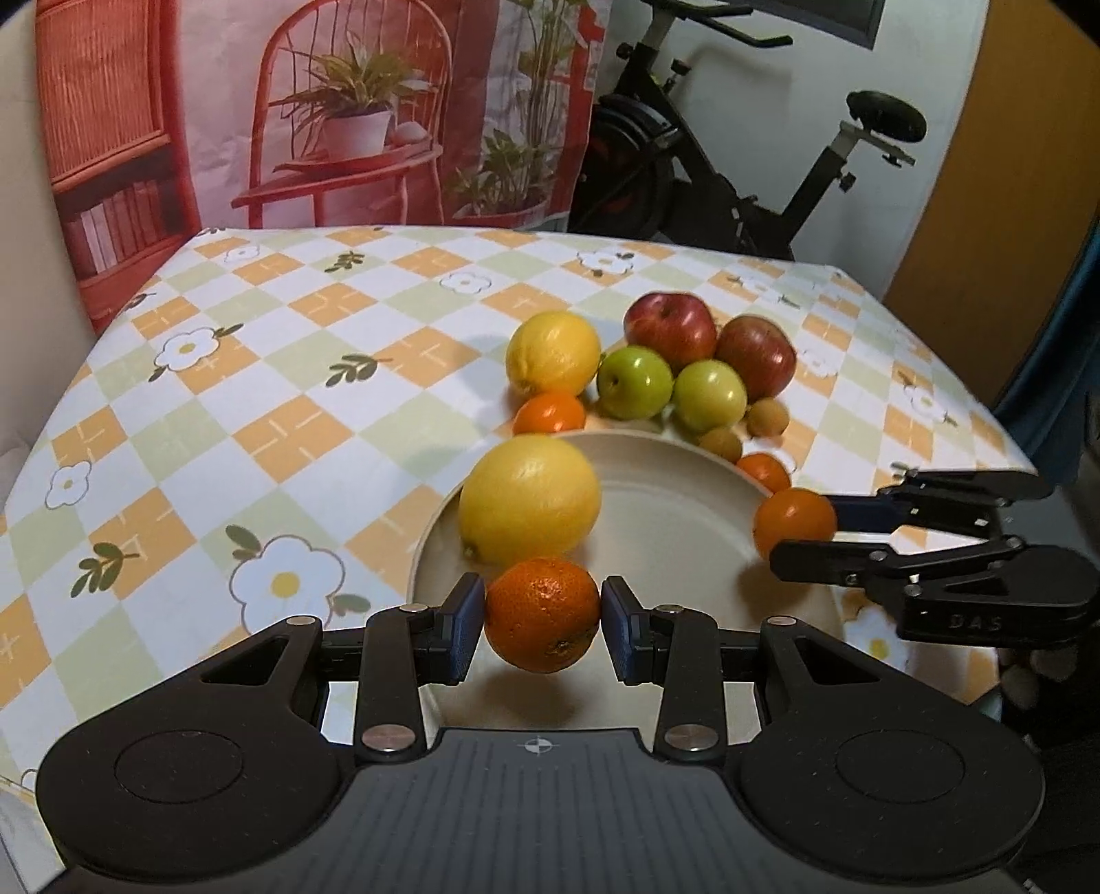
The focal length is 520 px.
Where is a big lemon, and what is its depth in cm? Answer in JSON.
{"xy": [529, 500], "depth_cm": 20.1}
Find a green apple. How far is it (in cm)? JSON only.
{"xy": [636, 377], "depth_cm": 29.6}
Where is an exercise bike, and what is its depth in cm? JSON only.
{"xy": [632, 194], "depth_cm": 130.8}
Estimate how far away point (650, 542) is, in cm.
25.3
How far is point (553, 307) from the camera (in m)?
0.41
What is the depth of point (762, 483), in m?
0.27
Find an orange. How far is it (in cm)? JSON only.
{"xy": [544, 603], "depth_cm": 14.4}
